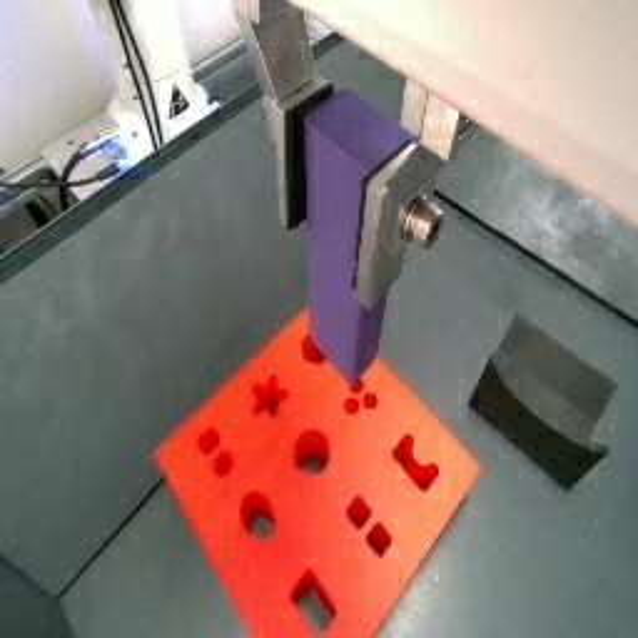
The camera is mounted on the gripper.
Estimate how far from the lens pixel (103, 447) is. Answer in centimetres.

~39.2 centimetres

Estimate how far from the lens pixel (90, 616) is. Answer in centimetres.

~36.8 centimetres

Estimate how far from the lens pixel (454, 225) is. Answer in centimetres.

~60.8 centimetres

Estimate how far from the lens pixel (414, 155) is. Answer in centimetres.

~11.3 centimetres

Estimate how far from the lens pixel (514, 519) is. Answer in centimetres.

~40.2 centimetres

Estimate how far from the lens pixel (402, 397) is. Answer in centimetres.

~41.4 centimetres

